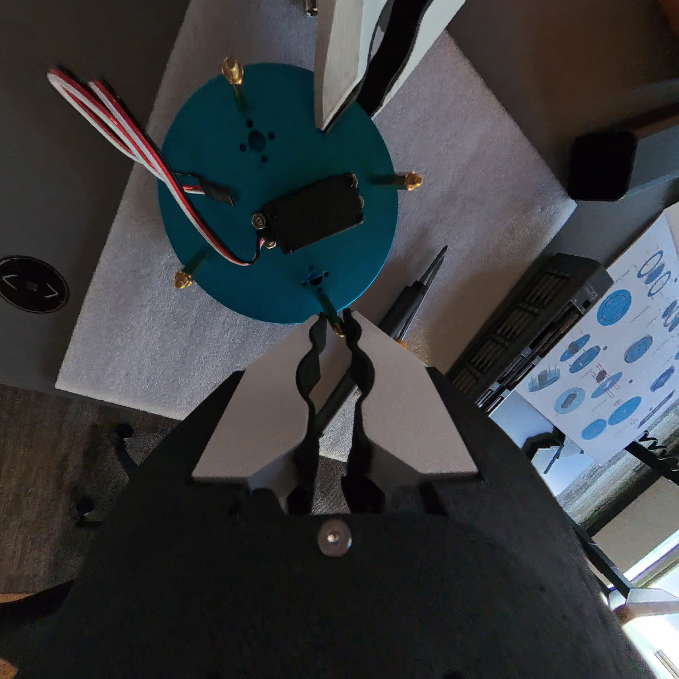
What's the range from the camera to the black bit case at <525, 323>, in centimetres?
around 24.8 centimetres
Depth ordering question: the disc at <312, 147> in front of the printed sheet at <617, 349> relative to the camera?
yes
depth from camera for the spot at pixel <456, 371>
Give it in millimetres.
around 282 millimetres
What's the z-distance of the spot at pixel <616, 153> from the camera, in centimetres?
around 19.2 centimetres
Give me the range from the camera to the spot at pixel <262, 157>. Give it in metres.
around 0.136 metres
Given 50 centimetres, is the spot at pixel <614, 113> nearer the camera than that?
yes
